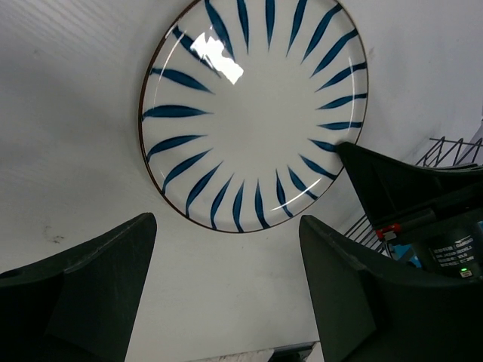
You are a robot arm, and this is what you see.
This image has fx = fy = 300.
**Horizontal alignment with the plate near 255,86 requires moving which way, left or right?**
Right

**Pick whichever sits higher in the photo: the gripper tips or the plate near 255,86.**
The plate near 255,86

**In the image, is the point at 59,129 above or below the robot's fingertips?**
Above

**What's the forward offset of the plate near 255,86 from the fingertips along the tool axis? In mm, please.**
124 mm

